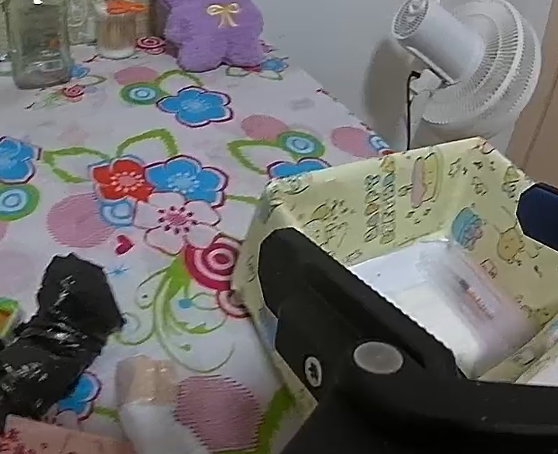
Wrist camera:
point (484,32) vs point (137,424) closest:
point (137,424)
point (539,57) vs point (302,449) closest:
point (302,449)
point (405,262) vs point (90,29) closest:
point (405,262)
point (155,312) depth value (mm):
302
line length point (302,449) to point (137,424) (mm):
202
